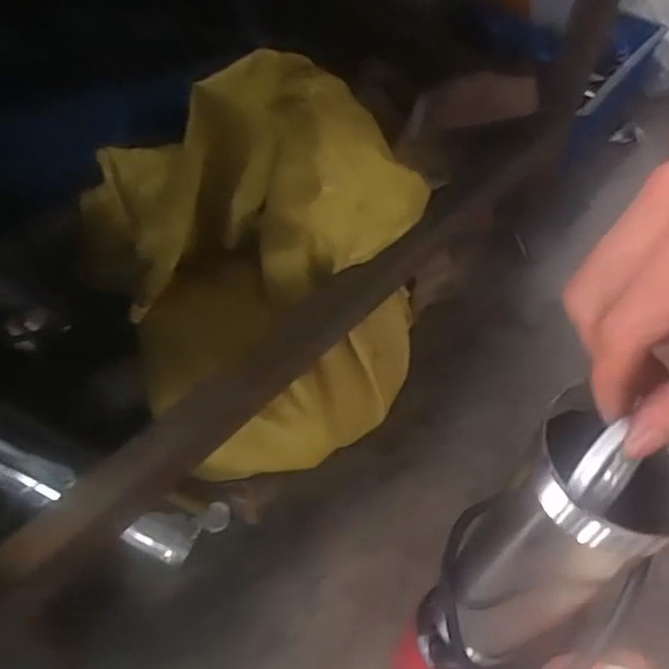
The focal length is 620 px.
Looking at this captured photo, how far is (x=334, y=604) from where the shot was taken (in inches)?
25.04

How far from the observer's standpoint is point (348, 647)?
24.40 inches

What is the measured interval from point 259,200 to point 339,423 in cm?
28.3

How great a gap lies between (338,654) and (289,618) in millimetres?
59

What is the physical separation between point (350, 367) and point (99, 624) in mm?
357

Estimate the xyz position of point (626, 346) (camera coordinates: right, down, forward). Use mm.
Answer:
(103, 4, 219)

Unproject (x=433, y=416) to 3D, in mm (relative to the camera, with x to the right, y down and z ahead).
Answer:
(125, 104, 785)

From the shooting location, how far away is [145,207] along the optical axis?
2.383 feet

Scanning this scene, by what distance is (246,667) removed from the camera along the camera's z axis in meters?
0.606

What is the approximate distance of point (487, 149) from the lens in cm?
81.3

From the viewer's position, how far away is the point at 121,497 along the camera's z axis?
49.8 cm

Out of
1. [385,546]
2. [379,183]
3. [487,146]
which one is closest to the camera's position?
[379,183]

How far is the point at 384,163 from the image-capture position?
1.906 ft

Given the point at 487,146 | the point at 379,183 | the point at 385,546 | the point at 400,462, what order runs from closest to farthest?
the point at 379,183, the point at 385,546, the point at 400,462, the point at 487,146

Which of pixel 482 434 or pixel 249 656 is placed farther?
pixel 482 434

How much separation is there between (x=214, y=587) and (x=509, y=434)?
1.286 feet

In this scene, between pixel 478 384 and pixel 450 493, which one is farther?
pixel 478 384

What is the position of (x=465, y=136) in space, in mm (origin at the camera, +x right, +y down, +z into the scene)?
(170, -256, 803)

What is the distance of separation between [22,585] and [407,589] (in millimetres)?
371

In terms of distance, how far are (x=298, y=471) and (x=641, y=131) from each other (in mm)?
944

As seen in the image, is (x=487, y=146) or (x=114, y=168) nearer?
(x=114, y=168)

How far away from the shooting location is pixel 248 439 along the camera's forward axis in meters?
0.656

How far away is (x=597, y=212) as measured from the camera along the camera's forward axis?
3.373 ft
